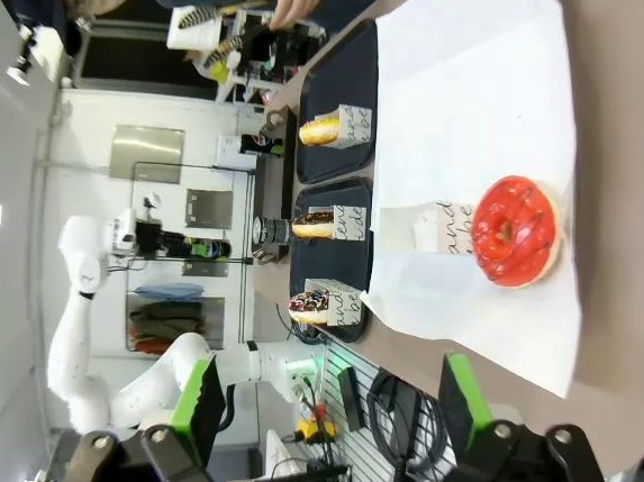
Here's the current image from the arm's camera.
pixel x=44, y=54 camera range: 2.72 m
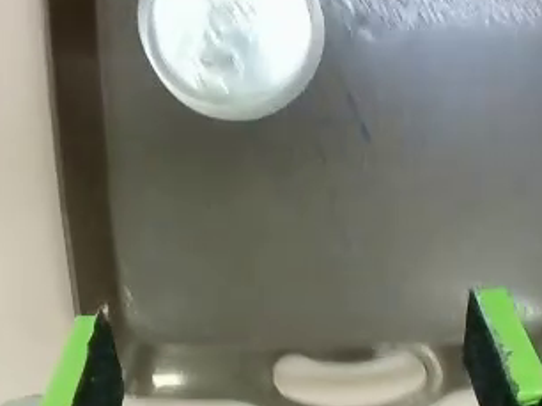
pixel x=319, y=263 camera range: 0.34 m
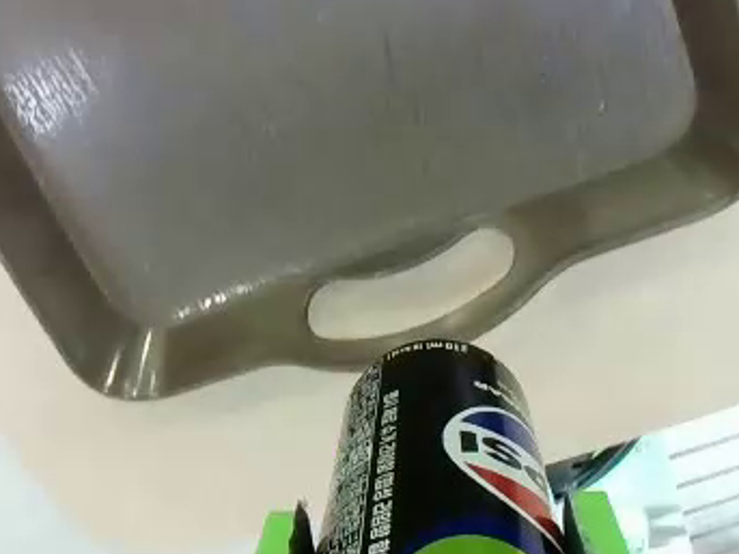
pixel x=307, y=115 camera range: 0.28 m
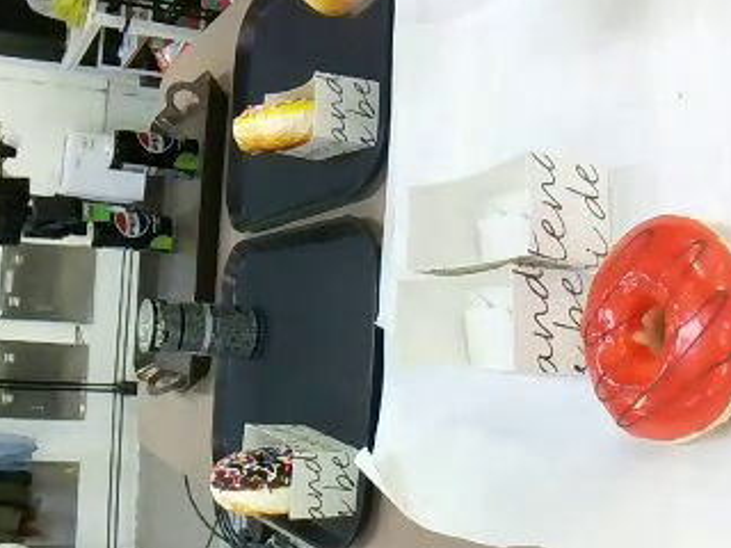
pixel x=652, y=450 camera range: 0.36 m
